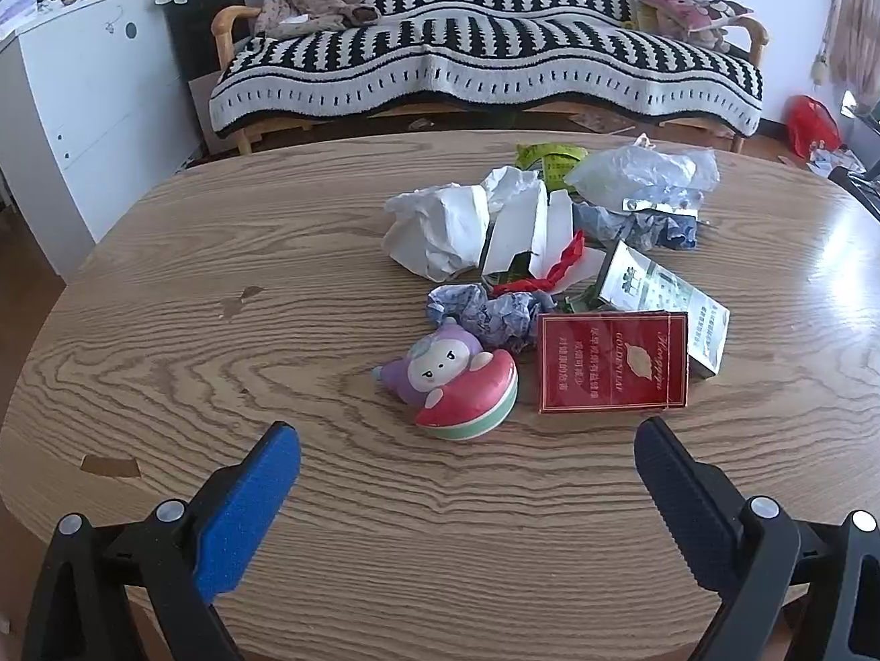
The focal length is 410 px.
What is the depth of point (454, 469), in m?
0.21
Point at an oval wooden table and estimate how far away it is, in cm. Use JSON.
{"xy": [260, 342], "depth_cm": 27.6}
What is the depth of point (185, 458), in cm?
21.0
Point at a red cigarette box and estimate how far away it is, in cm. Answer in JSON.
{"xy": [613, 362], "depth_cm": 22.0}
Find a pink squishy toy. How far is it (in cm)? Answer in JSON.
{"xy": [455, 382], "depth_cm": 21.1}
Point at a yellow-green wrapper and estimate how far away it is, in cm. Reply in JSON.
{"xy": [553, 157], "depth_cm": 38.0}
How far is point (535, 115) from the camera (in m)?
1.11
